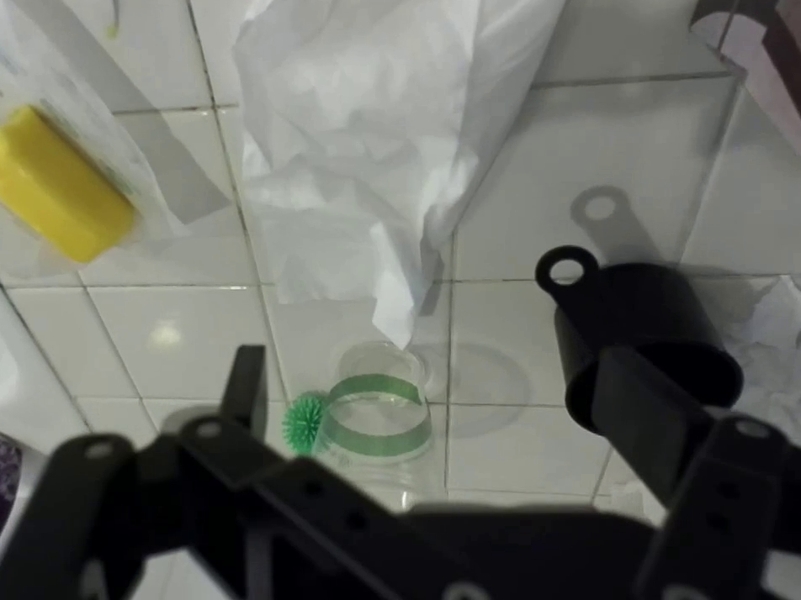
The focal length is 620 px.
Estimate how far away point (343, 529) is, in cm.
8.3
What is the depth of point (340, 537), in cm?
8.2
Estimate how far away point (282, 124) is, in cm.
27.3
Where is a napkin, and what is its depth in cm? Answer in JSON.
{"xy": [367, 146], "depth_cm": 28.4}
